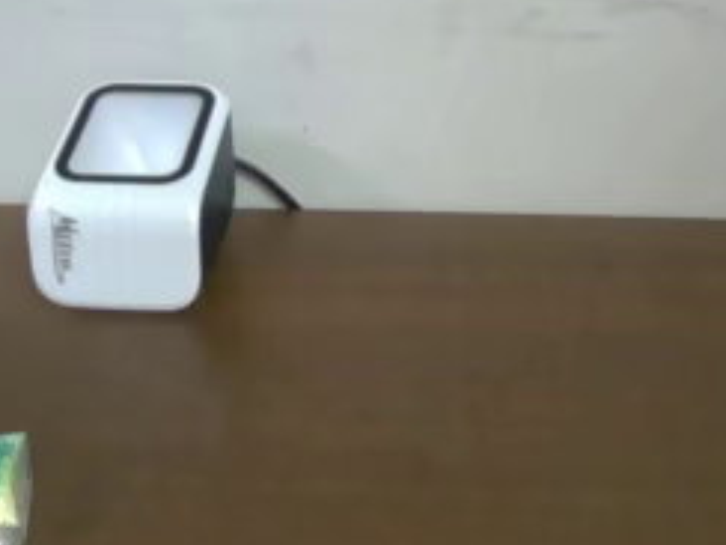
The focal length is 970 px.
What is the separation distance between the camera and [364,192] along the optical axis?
63.5 centimetres

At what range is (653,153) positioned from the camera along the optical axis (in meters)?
0.607

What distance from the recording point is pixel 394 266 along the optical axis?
0.560m

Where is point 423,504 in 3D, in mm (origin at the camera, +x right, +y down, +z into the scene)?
(24, 90, 369)

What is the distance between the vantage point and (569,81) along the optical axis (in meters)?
0.591

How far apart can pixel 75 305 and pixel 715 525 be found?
1.102 feet

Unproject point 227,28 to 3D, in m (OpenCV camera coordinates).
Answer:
(-0.081, -0.146, 0.595)

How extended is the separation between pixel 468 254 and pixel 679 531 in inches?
9.98

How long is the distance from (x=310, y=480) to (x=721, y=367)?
210mm

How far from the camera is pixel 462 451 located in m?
0.400

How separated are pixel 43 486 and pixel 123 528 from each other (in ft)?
0.148

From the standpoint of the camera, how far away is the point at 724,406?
0.426 meters

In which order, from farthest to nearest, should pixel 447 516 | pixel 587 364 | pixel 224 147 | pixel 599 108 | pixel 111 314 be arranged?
pixel 599 108, pixel 224 147, pixel 111 314, pixel 587 364, pixel 447 516

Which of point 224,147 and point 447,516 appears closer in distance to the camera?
point 447,516

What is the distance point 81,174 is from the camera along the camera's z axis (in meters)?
0.511

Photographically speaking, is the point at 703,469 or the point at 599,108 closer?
the point at 703,469

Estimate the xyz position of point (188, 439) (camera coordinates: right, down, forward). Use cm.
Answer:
(-7.3, 7.1, 41.2)

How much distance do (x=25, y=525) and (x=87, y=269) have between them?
0.567 feet

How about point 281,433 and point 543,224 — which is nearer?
point 281,433

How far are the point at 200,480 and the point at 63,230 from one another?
176mm

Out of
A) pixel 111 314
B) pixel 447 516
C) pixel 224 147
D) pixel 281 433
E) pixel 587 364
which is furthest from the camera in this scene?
pixel 224 147

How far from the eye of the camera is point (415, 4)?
1.898 ft

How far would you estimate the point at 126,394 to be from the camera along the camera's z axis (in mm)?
444
